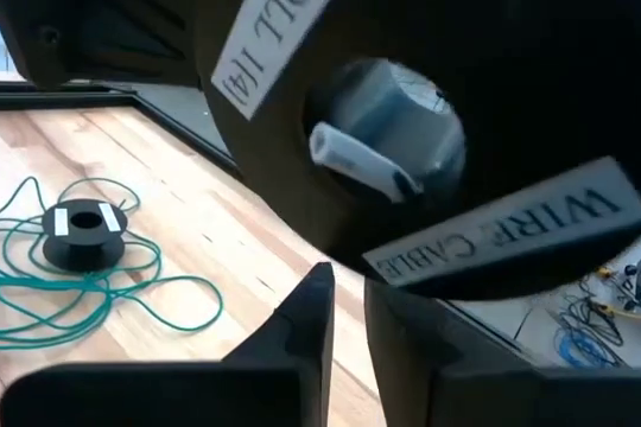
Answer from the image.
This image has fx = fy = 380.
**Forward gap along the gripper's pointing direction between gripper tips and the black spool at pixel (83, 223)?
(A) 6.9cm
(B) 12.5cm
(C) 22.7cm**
(C)

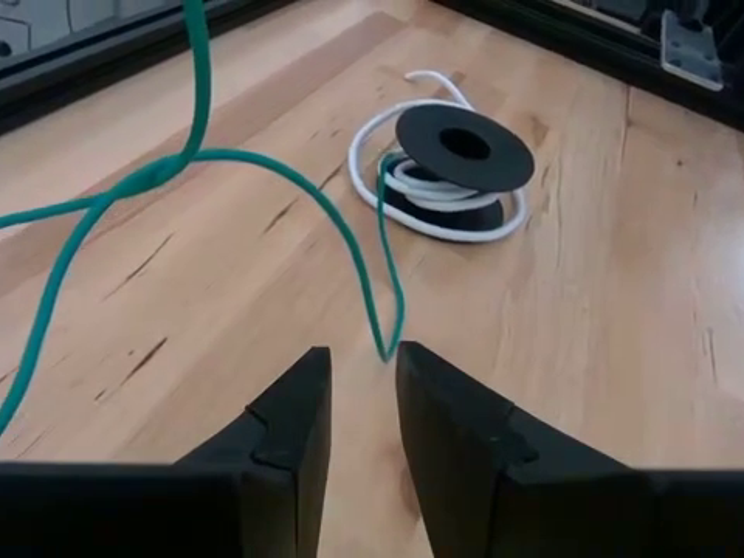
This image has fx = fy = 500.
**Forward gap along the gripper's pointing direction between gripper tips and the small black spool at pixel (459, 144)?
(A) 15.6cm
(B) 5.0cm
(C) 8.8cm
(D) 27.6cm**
(A)

